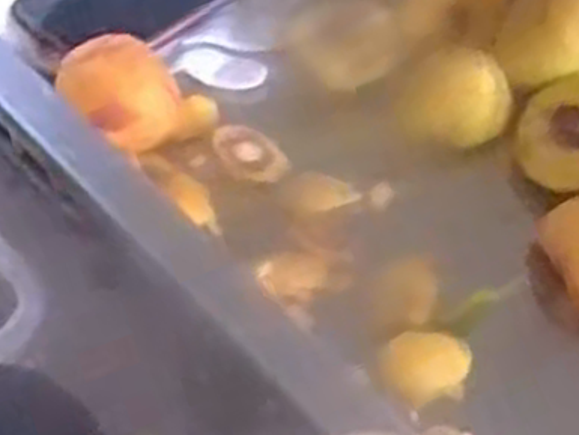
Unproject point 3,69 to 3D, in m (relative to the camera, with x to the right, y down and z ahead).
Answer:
(-0.135, -0.070, 0.529)

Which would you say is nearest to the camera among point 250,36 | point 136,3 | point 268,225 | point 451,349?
point 451,349

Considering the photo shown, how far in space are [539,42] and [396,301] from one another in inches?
6.41

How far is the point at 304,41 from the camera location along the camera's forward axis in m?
0.601

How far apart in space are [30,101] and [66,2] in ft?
0.452

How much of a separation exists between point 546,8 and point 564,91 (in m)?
0.046

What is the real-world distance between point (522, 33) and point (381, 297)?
16.8cm

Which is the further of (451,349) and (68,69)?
(68,69)

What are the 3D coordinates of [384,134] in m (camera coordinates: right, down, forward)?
(0.048, -0.042, 0.569)

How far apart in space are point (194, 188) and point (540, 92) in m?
0.179

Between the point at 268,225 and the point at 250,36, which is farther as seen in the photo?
the point at 250,36

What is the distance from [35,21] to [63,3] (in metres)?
0.022

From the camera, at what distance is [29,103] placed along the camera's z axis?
51.8 cm

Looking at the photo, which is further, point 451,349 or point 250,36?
point 250,36

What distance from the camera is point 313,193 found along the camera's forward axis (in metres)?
0.539

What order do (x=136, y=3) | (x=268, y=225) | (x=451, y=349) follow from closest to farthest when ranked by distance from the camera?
(x=451, y=349) < (x=268, y=225) < (x=136, y=3)

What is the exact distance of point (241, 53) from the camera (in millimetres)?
605

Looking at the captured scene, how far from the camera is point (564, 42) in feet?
1.835

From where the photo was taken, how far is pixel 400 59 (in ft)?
1.912

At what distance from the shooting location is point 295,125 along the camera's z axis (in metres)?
0.584

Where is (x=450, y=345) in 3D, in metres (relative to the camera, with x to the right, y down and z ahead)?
(0.068, 0.054, 0.480)

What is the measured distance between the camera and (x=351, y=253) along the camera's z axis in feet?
1.704

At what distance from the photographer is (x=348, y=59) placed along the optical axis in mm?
591
